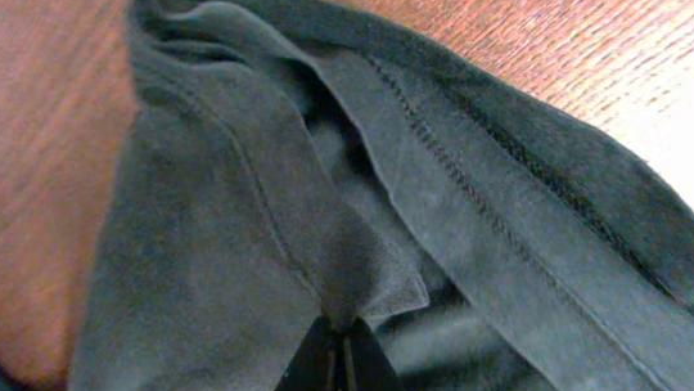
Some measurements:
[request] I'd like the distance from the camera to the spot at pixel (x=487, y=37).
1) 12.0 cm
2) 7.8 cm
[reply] 1)
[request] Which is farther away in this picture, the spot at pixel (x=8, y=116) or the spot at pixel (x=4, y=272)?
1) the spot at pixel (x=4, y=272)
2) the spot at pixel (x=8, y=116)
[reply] 1)
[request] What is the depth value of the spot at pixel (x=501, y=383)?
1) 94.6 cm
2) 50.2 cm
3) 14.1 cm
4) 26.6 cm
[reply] 3)
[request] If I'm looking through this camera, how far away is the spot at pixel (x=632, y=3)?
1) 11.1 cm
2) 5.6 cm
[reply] 1)
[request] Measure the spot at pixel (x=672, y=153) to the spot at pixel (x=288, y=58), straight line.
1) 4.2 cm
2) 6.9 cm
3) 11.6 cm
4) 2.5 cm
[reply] 3)
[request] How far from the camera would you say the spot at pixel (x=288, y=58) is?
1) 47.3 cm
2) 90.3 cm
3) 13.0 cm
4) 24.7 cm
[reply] 3)
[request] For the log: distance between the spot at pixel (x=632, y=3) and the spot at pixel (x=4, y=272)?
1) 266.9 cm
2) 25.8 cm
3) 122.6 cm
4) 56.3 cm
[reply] 2)
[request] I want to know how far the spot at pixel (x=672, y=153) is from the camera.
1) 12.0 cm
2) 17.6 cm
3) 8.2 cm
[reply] 1)
